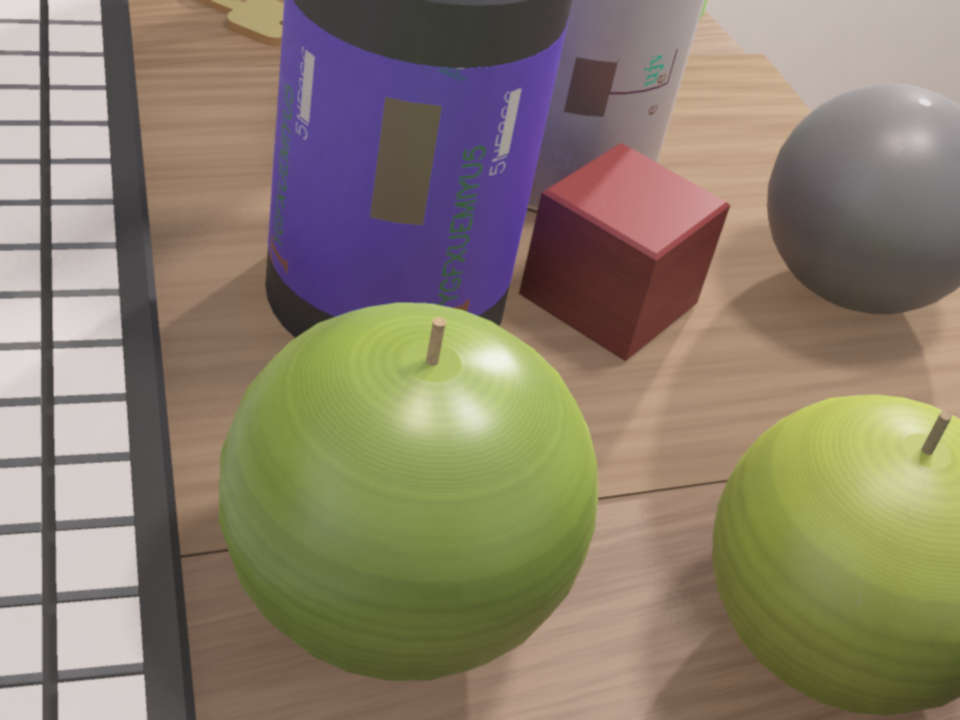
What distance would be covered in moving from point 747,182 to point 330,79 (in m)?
0.192

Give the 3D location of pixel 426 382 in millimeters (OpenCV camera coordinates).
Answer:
(-10, 4, 262)

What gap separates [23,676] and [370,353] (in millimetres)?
91

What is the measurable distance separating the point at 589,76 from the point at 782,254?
0.253 ft

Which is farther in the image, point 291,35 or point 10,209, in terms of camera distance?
point 10,209

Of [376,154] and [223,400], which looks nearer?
[376,154]

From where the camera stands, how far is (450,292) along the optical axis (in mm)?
355

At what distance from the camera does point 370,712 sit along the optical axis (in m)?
0.293

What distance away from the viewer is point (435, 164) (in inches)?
12.80

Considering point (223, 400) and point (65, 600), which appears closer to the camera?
point (65, 600)

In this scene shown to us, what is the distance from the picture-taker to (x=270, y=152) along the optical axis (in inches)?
17.10

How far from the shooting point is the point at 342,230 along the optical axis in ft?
1.118

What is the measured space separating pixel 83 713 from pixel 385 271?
0.433 ft

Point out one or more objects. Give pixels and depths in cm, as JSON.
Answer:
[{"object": "key", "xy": [253, 18], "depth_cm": 48.8}, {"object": "cube", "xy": [622, 249], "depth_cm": 36.7}]

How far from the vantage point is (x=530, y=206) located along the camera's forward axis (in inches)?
16.80

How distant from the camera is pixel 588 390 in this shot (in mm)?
376

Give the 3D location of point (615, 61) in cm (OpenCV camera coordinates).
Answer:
(3.8, -8.4, 39.2)

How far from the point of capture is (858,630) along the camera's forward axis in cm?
27.4
